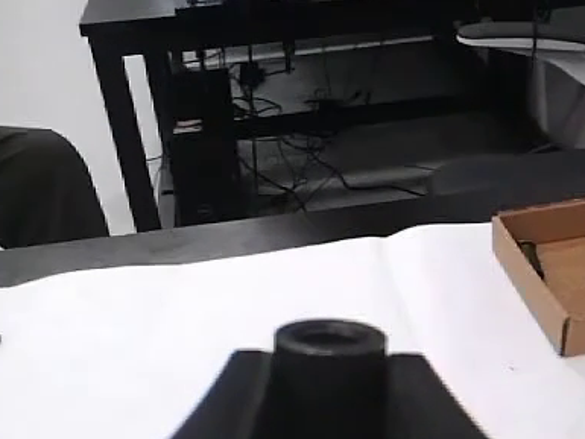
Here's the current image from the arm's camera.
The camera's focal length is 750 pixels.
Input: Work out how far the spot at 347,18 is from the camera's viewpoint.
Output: 144.2 cm
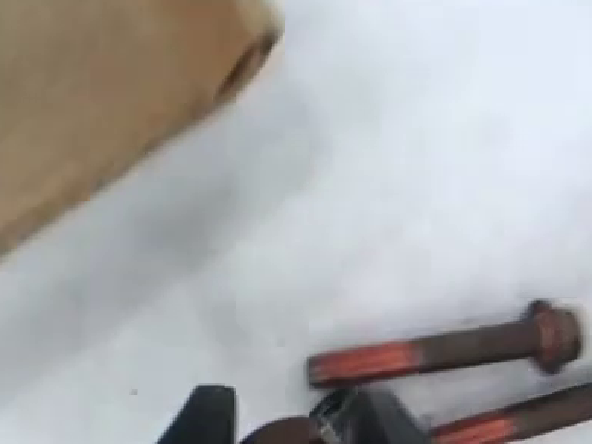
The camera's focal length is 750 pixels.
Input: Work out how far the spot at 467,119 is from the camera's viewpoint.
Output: 20.3 cm
